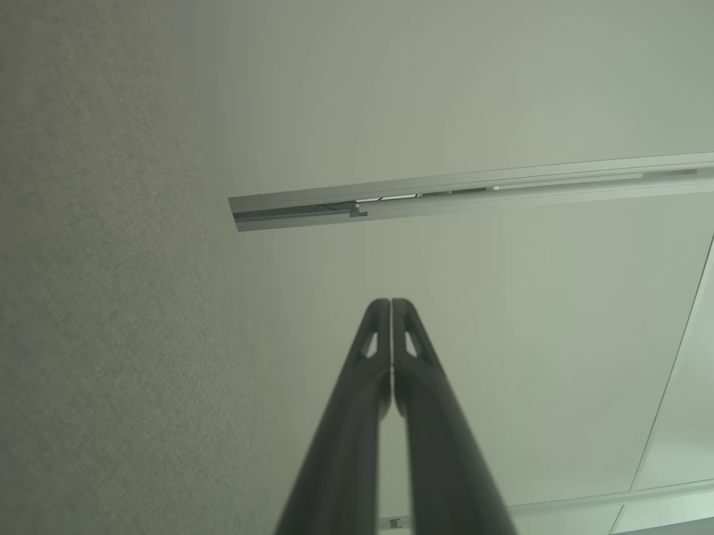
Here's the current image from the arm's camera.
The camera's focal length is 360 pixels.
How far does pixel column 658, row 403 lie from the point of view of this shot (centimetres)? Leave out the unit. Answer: 82.4
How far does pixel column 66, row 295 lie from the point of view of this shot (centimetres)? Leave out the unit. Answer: 17.5
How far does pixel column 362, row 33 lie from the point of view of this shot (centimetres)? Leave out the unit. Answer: 58.8
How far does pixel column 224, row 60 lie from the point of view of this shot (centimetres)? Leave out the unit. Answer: 61.3
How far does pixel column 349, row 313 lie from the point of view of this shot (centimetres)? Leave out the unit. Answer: 79.3
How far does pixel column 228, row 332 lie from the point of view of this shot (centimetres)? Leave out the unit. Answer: 34.4
